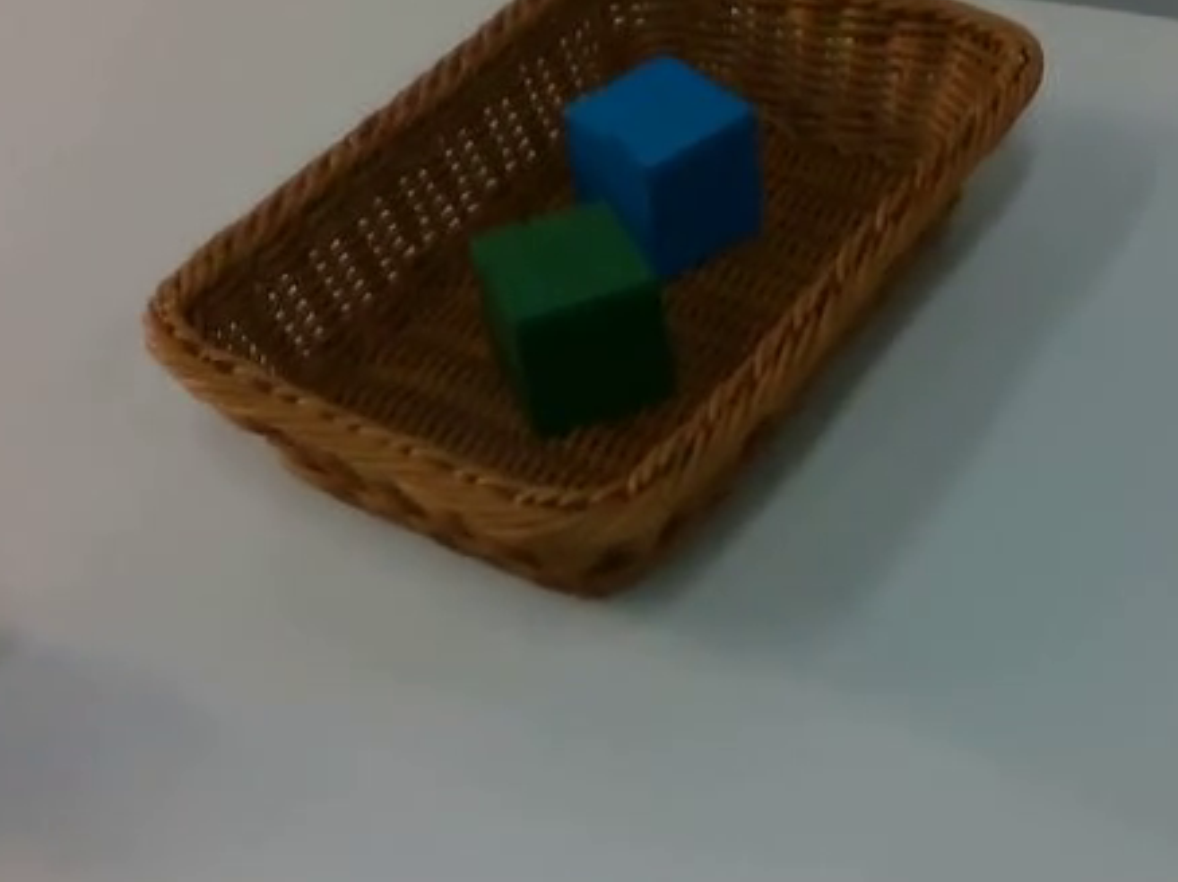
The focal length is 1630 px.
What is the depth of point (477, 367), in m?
0.570
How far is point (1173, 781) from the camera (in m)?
0.460
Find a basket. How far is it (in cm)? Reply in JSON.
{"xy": [321, 324], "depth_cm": 56.7}
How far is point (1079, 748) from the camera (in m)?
0.468
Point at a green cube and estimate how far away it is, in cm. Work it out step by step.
Position in the image: (571, 291)
Edges: (549, 217), (607, 421)
Size in pixels = √((607 − 549)² + (421 − 217)²) = 212 px
Actual size ≈ 6.9 cm
Distance from the camera = focal length × actual size ÷ size in pixels = 1630 × 6.9 ÷ 212 = 53.1 cm
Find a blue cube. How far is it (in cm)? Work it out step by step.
Position in the image: (662, 141)
Edges: (626, 76), (719, 252)
Size in pixels = √((719 − 626)² + (252 − 76)²) = 199 px
Actual size ≈ 7.0 cm
Distance from the camera = focal length × actual size ÷ size in pixels = 1630 × 7.0 ÷ 199 = 57.3 cm
